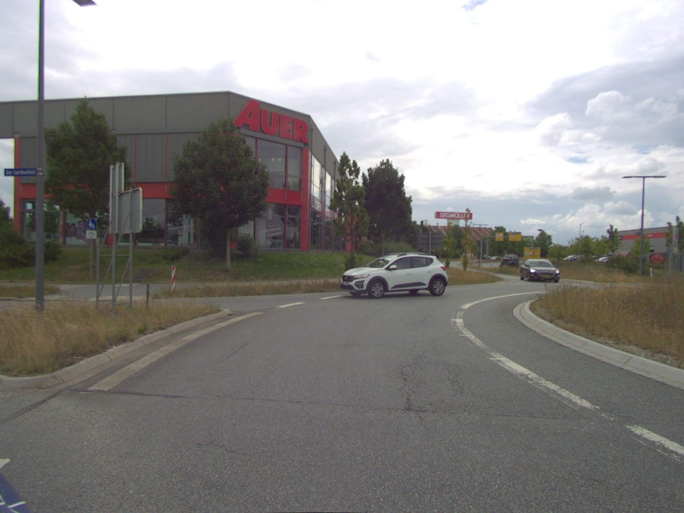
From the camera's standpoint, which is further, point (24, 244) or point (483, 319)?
point (24, 244)

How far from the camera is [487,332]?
8.47m

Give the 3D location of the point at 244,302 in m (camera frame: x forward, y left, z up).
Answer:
(14.97, 3.47, -1.59)

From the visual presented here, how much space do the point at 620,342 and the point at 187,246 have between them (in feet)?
93.2

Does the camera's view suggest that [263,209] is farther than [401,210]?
No

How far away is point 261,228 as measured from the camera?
115 ft

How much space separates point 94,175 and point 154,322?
1726 cm

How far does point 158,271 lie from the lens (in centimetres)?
2263

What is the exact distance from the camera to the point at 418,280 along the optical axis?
15.5 meters

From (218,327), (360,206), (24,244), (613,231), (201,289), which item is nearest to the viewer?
(218,327)

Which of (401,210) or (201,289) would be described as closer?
(201,289)

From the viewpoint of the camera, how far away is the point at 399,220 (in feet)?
110

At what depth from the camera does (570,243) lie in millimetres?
73401

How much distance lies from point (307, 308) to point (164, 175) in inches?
846

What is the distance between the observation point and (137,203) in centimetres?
871

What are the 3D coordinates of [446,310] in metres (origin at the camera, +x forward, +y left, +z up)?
(12.30, -2.95, -1.48)

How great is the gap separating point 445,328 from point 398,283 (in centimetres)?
616

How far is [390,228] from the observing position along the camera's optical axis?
109 ft

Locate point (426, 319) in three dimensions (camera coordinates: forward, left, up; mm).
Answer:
(10309, -2017, -1466)

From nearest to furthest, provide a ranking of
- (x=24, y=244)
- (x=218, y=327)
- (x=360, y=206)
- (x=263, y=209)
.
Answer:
(x=218, y=327) < (x=360, y=206) < (x=263, y=209) < (x=24, y=244)

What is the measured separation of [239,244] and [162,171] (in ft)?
28.7

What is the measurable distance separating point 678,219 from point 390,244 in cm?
3546

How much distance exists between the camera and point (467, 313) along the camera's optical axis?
1154 centimetres
